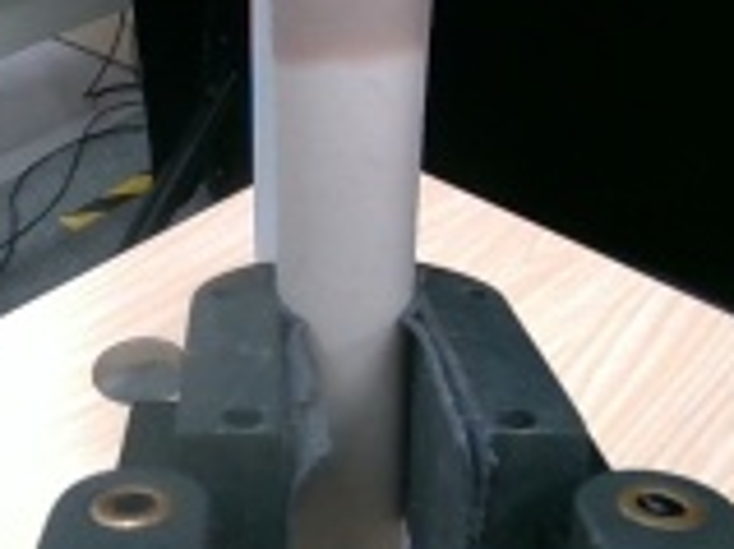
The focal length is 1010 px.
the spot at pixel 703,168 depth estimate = 1.4 m.
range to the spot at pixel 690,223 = 1.4 m.
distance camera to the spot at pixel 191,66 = 1.6 m.
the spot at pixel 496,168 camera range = 1.5 m.
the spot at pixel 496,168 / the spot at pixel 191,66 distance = 0.5 m.
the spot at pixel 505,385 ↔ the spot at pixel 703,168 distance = 1.3 m.
